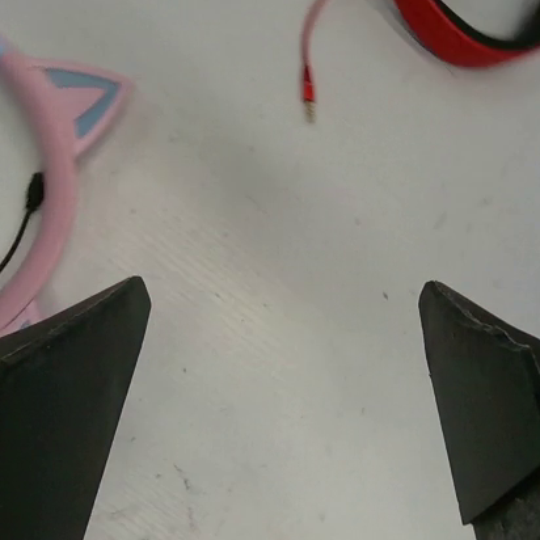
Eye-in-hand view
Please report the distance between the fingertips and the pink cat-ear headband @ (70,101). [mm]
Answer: around 179 mm
